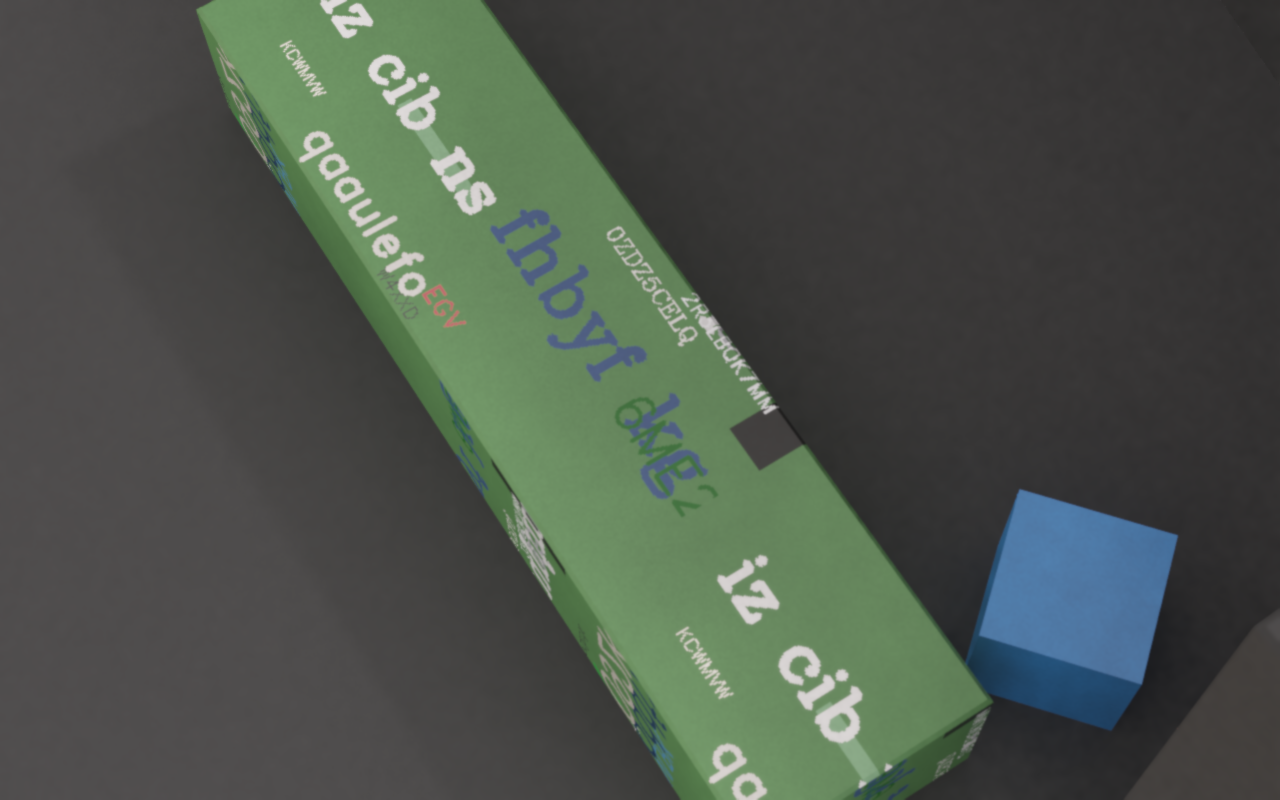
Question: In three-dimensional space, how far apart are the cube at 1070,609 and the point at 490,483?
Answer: The distance is about 0.108 meters.

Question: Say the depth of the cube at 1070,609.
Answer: It's about 0.388 meters away.

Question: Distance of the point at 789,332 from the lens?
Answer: About 0.443 meters from the camera.

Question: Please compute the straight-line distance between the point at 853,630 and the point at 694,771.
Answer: roughly 0.036 meters

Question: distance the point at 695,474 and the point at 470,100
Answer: Just about 0.088 meters.

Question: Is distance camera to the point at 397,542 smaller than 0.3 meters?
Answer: No.

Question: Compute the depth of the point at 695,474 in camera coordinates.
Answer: 0.390 meters or so.

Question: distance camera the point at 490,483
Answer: The camera is 0.410 meters from the point at 490,483.

